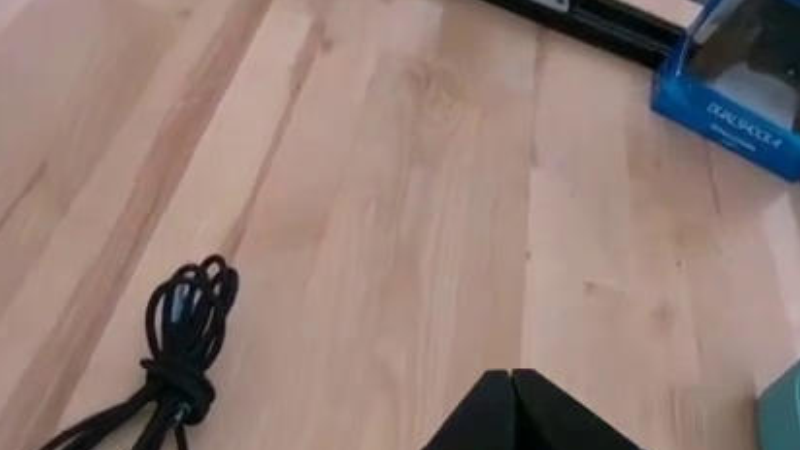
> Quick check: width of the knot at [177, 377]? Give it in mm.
23 millimetres
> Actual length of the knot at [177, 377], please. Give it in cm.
3.5 centimetres
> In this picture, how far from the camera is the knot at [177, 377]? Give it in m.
0.292 metres
